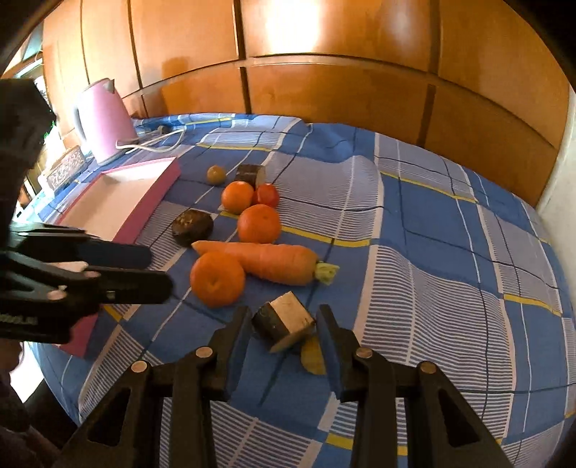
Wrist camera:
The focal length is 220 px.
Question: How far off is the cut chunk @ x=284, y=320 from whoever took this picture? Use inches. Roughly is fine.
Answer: about 5 in

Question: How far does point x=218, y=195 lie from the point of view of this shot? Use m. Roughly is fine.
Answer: about 0.26 m

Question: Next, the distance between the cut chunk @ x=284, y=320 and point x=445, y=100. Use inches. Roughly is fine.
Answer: about 18 in

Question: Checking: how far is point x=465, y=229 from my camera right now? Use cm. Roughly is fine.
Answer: about 21 cm

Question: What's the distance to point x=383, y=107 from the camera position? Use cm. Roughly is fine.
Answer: about 33 cm

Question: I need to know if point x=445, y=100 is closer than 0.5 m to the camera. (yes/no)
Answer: yes

